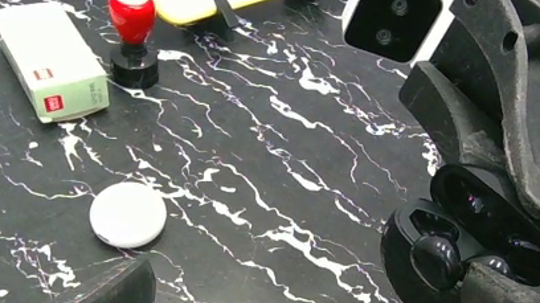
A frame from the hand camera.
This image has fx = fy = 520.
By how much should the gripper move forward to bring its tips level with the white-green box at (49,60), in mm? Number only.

258

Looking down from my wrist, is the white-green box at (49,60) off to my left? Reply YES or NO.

YES

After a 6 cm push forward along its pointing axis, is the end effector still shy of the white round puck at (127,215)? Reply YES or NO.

YES

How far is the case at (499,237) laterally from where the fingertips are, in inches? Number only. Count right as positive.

2.4

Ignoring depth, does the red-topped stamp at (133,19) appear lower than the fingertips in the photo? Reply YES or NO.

NO

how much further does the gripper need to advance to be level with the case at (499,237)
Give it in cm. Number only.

1.6

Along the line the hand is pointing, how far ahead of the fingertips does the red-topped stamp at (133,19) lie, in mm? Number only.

290

